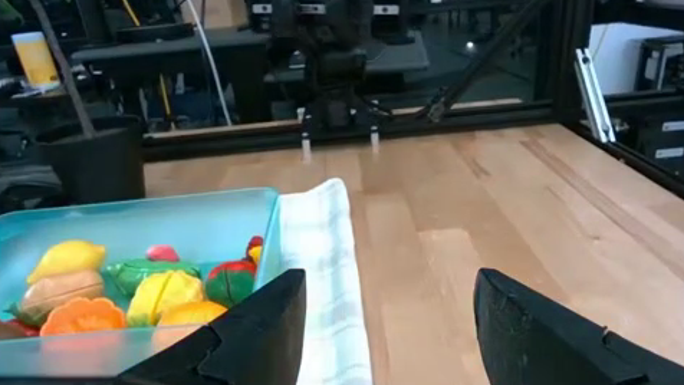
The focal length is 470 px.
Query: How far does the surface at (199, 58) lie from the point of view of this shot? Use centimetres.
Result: That's 101.6 centimetres.
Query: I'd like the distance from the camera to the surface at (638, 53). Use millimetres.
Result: 3350 millimetres from the camera.
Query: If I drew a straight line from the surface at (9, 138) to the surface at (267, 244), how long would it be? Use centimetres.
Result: I get 380.1 centimetres.
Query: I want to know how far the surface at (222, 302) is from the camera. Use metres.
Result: Estimated at 0.336 metres.
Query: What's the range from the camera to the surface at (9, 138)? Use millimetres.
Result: About 3316 millimetres.
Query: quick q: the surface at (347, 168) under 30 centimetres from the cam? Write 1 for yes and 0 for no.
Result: 0
